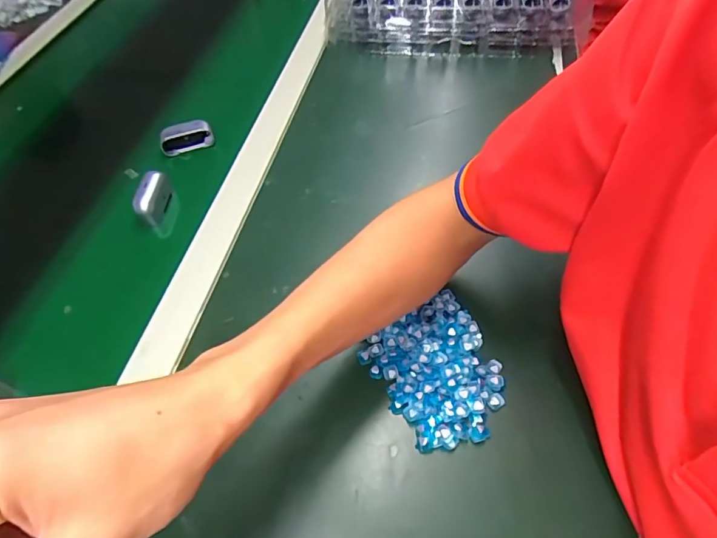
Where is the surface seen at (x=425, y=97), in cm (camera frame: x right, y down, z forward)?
(8.7, -22.5, 60.1)

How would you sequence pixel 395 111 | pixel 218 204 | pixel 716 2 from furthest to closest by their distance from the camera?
pixel 395 111, pixel 218 204, pixel 716 2

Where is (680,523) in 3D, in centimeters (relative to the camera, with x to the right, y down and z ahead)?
(15.9, 12.5, 22.6)

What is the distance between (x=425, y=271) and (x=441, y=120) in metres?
0.309

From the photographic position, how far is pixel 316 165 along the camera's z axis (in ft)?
1.699

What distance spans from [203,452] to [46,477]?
0.171 ft

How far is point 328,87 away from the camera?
61.5 centimetres

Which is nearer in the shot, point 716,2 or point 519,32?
point 716,2

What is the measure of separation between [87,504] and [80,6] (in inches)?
36.40

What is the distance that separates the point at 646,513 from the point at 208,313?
13.59 inches

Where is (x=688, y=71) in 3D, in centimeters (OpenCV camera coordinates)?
(14.1, -8.5, 19.6)

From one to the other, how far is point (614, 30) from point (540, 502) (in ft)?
0.954

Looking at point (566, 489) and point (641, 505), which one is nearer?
point (641, 505)

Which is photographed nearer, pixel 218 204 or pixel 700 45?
pixel 700 45

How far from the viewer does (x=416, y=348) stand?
1.193ft

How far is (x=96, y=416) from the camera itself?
0.551ft

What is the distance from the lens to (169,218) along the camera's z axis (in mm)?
497

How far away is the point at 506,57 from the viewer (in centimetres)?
62.2

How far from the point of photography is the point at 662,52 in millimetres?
201

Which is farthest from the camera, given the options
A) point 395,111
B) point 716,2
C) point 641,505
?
point 395,111

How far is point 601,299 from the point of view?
0.275m

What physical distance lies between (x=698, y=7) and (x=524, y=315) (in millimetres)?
244

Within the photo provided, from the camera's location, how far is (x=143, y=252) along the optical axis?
1.662 ft
